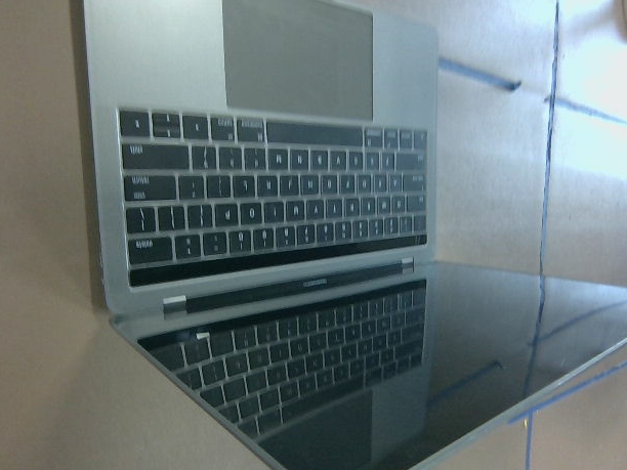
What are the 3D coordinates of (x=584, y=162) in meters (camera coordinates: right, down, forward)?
(0.381, -0.102, 0.670)

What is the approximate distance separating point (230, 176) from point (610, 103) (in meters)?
0.651

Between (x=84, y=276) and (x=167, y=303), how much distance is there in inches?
1.99

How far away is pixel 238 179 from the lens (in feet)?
1.064

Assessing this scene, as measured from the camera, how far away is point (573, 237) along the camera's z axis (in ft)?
2.178

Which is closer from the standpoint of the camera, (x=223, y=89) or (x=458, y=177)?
(x=223, y=89)

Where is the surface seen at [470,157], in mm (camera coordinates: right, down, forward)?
(165, -82, 502)

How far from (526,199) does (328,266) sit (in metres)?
0.324

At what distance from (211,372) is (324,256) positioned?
0.173 m

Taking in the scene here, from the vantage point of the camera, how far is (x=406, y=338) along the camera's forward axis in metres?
0.260

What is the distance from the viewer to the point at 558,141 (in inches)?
24.37

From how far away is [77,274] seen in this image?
27.4cm

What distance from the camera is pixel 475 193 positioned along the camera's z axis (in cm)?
51.1

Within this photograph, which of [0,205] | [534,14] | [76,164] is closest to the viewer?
[0,205]

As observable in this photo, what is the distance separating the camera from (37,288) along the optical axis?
0.262 metres

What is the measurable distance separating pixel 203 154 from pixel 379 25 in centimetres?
19.6

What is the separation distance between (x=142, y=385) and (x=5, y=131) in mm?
167

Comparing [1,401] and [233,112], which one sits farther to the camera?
[233,112]

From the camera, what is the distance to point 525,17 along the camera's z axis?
54.9cm

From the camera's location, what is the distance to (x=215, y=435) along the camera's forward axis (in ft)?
1.105

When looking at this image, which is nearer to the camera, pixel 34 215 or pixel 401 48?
pixel 34 215

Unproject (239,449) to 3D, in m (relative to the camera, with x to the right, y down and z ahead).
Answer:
(-0.055, 0.158, 0.350)

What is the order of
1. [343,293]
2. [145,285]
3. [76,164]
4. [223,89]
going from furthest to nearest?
[343,293]
[223,89]
[145,285]
[76,164]
